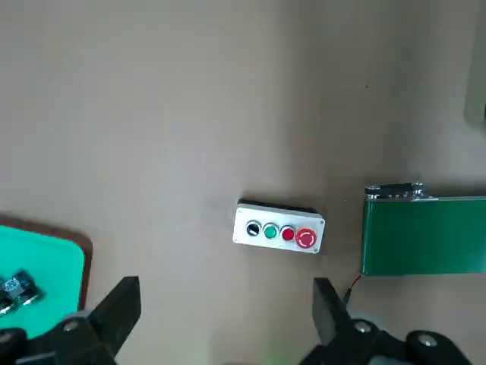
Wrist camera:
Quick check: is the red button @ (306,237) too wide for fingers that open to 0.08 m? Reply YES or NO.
NO
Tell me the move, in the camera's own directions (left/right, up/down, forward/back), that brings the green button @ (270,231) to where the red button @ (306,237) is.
0.065 m right / 0.010 m down / 0.010 m back
